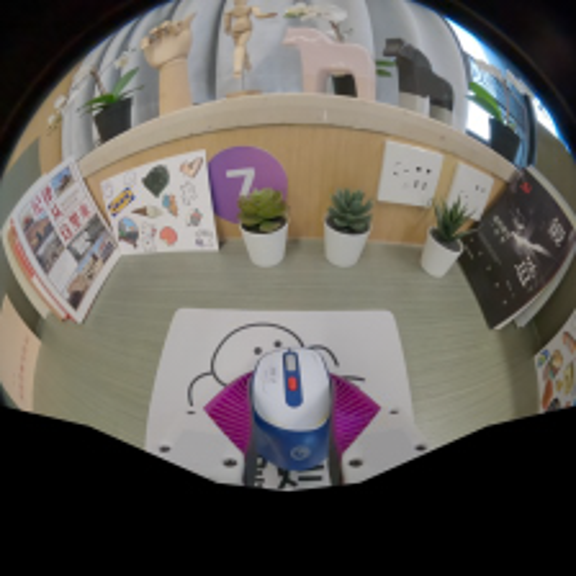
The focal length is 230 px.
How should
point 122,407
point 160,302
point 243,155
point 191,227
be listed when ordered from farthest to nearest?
point 191,227 > point 160,302 > point 243,155 > point 122,407

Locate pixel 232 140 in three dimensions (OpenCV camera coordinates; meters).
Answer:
(-0.067, -0.177, 0.223)

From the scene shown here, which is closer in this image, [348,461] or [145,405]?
[348,461]

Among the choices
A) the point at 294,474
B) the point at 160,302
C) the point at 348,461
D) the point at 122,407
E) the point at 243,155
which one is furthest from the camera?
the point at 160,302

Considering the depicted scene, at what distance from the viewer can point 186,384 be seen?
19.3 centimetres

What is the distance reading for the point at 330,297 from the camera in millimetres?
264

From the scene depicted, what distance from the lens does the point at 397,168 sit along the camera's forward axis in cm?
23.2

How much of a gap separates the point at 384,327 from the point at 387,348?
0.085ft

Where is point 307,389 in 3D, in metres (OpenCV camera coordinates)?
(0.011, 0.058, 0.117)

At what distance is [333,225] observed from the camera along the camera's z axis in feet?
0.889

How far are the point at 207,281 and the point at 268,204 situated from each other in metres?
0.127

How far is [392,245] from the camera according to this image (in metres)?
0.328

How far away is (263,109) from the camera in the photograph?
0.625 ft

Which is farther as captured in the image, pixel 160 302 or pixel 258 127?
pixel 160 302

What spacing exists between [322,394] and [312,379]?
1.1 centimetres

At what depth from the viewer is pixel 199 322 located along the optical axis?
0.241 metres

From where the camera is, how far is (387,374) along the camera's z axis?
7.79 inches

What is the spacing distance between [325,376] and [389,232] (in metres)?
0.271

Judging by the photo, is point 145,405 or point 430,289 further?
point 430,289

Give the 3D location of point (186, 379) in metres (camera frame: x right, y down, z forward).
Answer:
(-0.103, 0.093, 0.197)

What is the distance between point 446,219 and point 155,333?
0.395 m

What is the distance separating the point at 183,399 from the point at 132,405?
0.070 metres

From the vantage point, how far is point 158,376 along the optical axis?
7.72 inches
